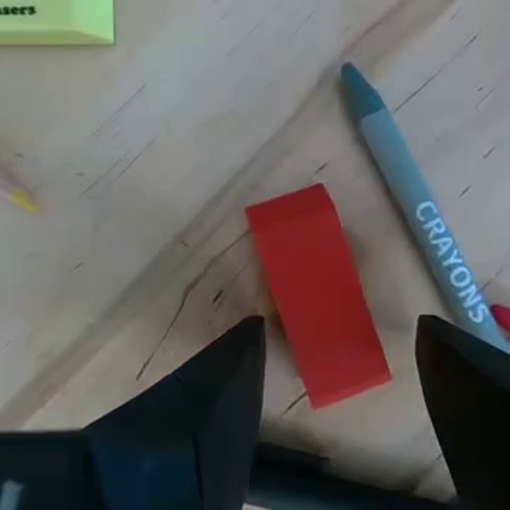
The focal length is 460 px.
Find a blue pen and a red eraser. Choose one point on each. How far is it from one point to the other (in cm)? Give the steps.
Blue pen: pixel (462, 296), depth ≈ 11.3 cm
Red eraser: pixel (296, 227), depth ≈ 10.1 cm
Gap in the image plane ≈ 4.4 cm
Depth gap = 11.3 - 10.1 = 1.2 cm
Total distance = √(gap in the image plane² + depth gap²) = √(4.4² + 1.2²) = 4.6 cm
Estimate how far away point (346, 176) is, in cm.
11.4
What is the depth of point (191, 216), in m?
0.109
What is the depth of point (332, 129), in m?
0.114
